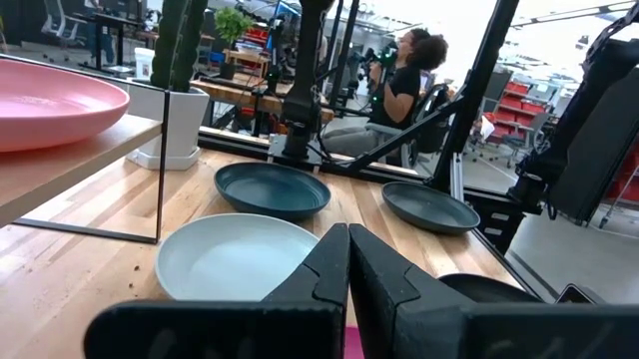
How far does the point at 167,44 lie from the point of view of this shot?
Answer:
Depth: 55.9cm.
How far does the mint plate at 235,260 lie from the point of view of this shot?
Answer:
Depth: 39.7cm.
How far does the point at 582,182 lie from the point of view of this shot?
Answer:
Depth: 352.6cm.
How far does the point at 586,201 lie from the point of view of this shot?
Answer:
Depth: 351.6cm.
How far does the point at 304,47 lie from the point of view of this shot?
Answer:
Depth: 64.7cm.
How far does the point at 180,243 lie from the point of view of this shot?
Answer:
Depth: 37.2cm.
